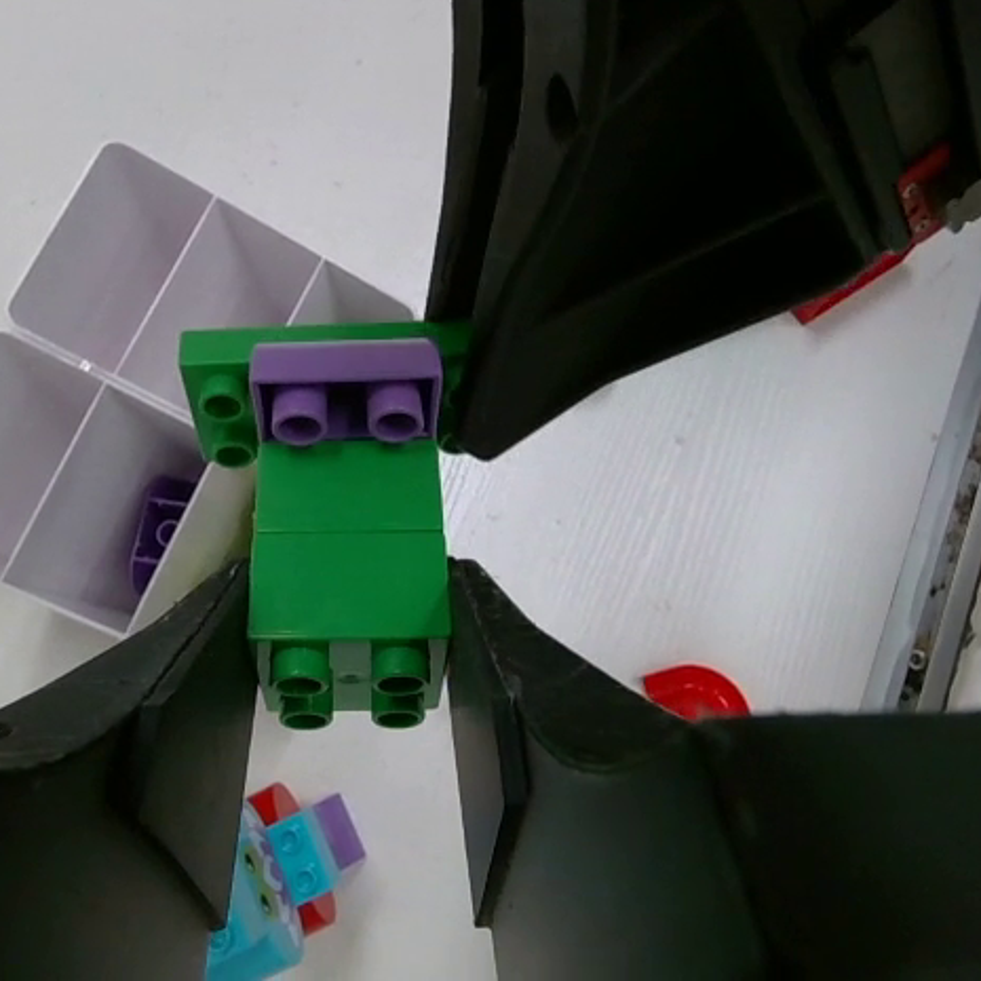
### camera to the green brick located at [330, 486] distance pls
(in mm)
It's 141mm away.

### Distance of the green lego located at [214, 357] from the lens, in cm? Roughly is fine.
The depth is 16cm.

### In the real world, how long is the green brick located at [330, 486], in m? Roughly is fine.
It's about 0.03m long.

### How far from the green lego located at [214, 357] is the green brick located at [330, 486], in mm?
Around 38mm, point to point.

